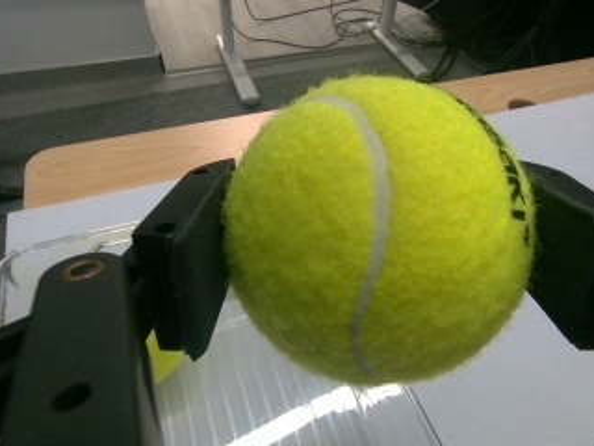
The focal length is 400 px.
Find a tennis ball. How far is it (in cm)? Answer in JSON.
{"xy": [379, 199], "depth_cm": 7.4}
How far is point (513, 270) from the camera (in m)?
0.082
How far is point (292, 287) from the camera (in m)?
0.080
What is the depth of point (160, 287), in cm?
7.8
